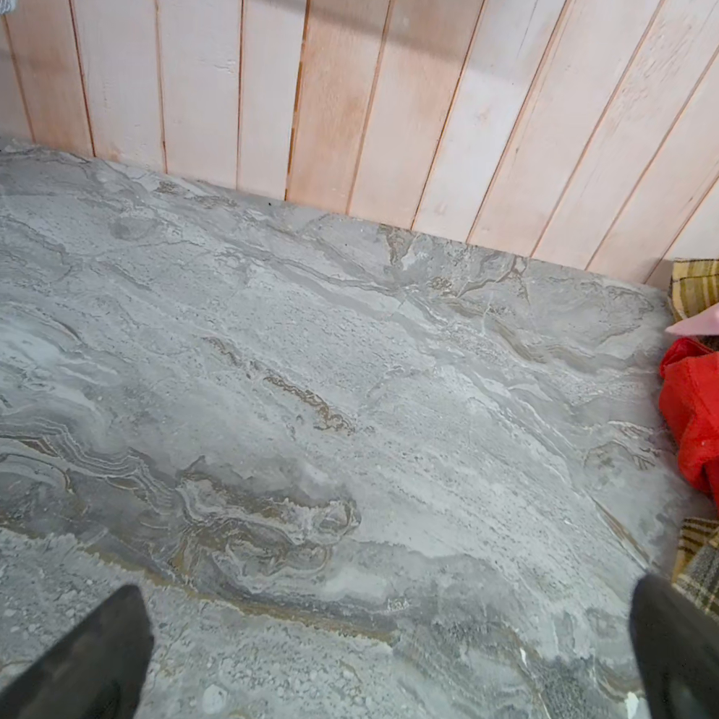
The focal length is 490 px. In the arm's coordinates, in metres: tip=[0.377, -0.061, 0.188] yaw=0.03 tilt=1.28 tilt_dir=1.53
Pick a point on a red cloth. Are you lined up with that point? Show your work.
Red cloth: at (703, 408)
Where the gripper would land if lowered vertically: below the picture
Gap right in the picture ≈ 0.274 m
Gap up in the picture ≈ 0.186 m
Picture right, in the arm's axes = (cos(yaw), sin(yaw)) = (cos(0.03), sin(0.03)) = (1.000, 0.030)
Picture up, in the arm's axes = (-sin(yaw), cos(yaw)) = (-0.030, 1.000)
Move = gap right × picture right + gap up × picture up = 0.274 × (1.000, 0.030) + 0.186 × (-0.030, 1.000) = (0.268, 0.194) m
Goal = tip + move = (0.377, -0.061) + (0.268, 0.194) = (0.645, 0.133) m
Distance to move = √(0.268² + 0.194²) = 0.331 m
Lined up (within 0.02 m)? 0.331 ≥ 0.02, so no
